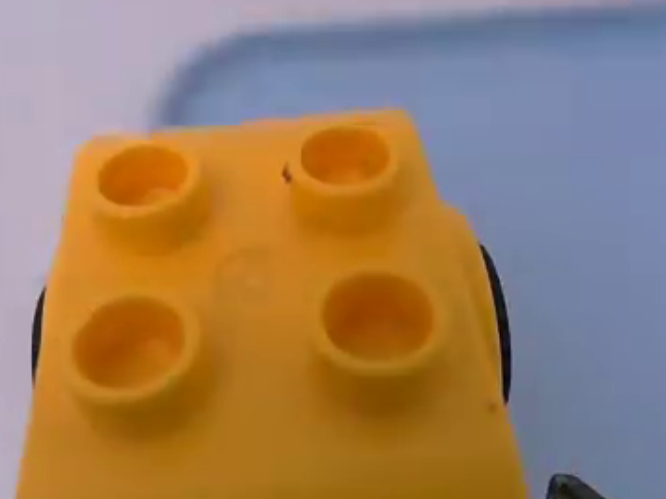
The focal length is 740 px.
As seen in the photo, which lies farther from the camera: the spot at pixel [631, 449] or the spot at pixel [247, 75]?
the spot at pixel [247, 75]
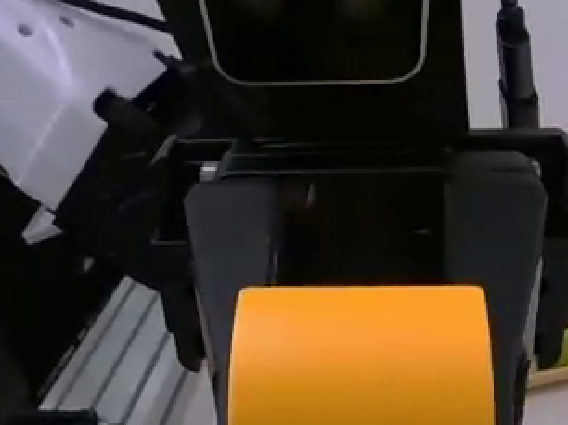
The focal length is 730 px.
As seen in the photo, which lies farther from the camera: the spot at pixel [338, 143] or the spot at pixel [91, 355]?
the spot at pixel [91, 355]
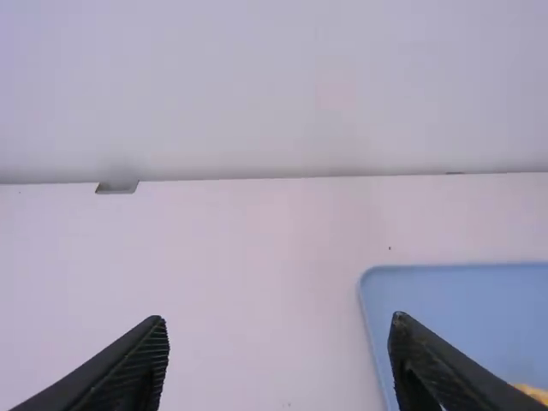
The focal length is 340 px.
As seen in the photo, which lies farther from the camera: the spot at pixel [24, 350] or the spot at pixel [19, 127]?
the spot at pixel [19, 127]
